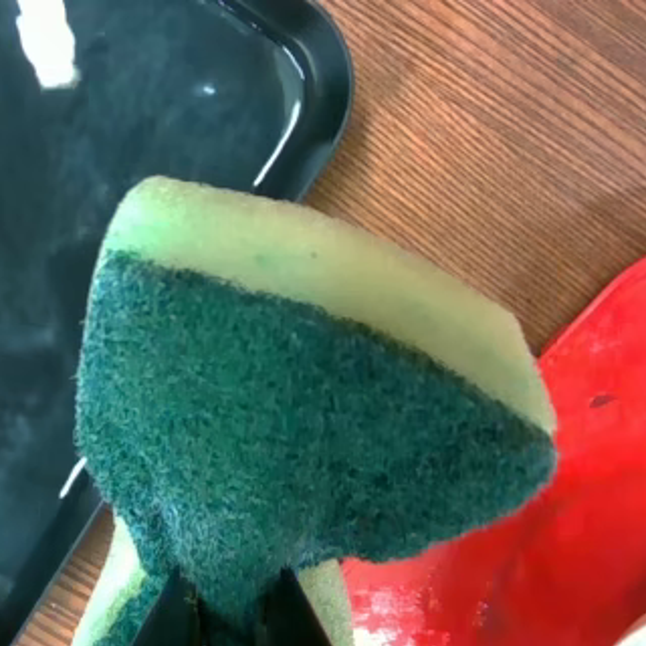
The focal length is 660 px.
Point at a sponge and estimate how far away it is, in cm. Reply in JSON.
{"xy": [317, 412], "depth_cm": 7.9}
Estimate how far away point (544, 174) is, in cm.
21.8
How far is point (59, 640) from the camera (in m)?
0.287
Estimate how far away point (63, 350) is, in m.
0.235
